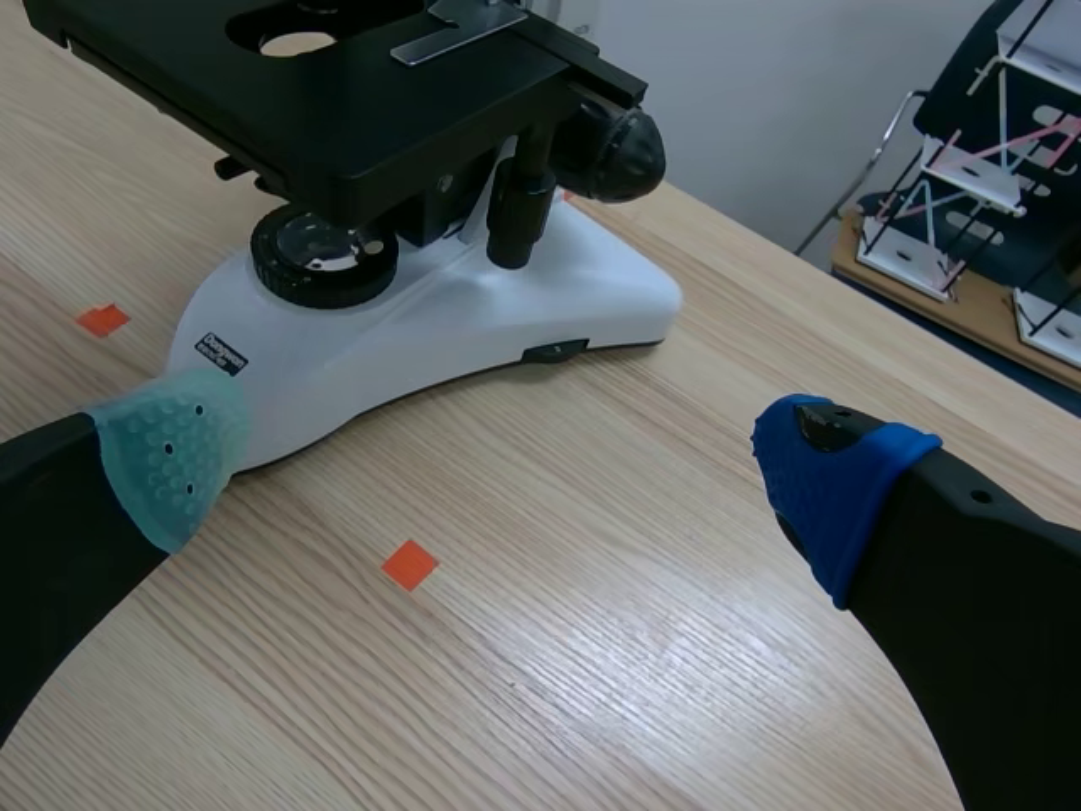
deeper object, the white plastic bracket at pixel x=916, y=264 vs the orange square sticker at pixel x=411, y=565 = the white plastic bracket
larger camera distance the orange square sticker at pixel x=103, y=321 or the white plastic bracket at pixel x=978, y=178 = the white plastic bracket
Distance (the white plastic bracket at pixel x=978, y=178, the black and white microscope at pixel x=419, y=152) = 101.2 cm
